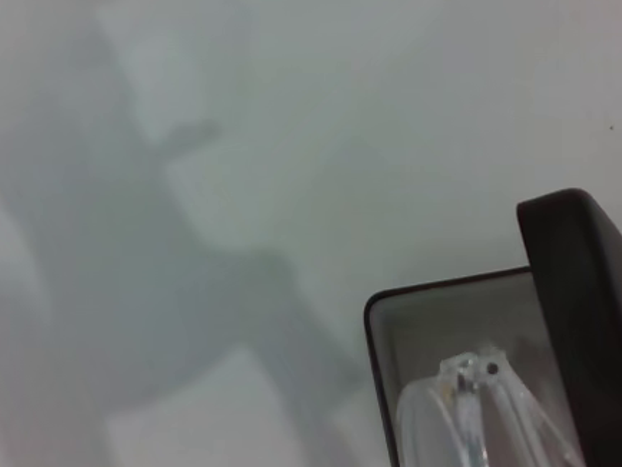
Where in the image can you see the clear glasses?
(475,463)

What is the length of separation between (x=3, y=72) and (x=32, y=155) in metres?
0.04

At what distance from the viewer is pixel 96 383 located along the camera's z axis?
10.55 inches

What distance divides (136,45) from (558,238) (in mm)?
180

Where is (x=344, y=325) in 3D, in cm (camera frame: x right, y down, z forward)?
(1.1, 2.9, 27.2)

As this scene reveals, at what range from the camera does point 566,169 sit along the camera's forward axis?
0.950 ft

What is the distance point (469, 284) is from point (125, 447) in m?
0.12

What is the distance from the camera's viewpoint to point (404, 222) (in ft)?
0.93

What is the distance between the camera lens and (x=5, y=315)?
278 mm

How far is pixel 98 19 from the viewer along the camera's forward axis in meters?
0.32

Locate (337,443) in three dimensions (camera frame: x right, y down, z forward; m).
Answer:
(0.008, 0.062, 0.258)

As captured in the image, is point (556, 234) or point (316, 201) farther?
point (316, 201)

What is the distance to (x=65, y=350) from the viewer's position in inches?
10.74

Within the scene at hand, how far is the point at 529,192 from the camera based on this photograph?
0.29 metres

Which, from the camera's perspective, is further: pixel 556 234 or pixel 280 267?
pixel 280 267

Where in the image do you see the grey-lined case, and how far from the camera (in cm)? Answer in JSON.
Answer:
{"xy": [596, 320], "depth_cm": 19.4}

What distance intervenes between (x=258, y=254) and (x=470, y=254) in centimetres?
6.8

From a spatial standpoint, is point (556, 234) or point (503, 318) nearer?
point (556, 234)

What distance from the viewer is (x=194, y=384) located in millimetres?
267
